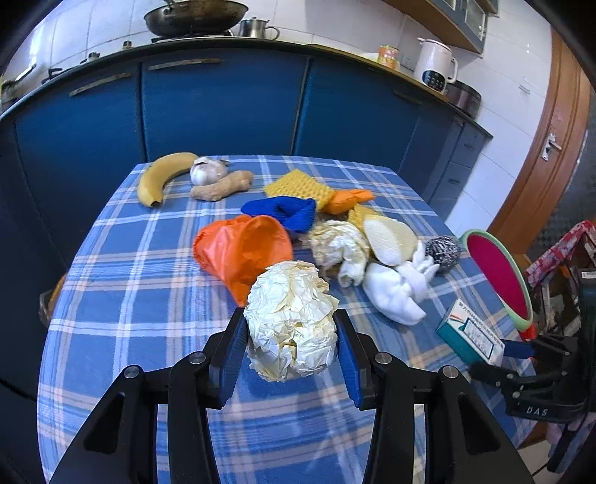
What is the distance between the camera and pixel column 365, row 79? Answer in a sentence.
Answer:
Pixel column 365, row 79 has a depth from the camera of 47.7 cm.
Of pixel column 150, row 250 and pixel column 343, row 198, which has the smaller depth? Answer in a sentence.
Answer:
Between pixel column 150, row 250 and pixel column 343, row 198, the lens is nearest to pixel column 150, row 250.
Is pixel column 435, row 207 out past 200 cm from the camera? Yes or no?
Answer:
no
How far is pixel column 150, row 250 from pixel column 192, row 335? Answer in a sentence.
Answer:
distance from pixel column 150, row 250 to pixel column 192, row 335 is roughly 11.0 cm
